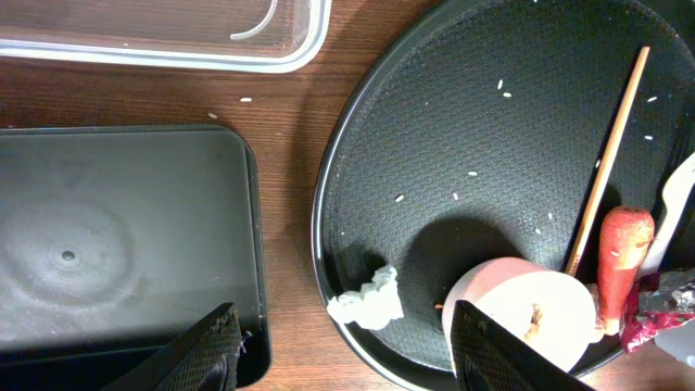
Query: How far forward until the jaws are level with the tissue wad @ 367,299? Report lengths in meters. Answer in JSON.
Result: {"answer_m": 0.127}
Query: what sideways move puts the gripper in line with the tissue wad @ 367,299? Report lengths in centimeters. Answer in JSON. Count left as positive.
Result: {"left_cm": -1.5}
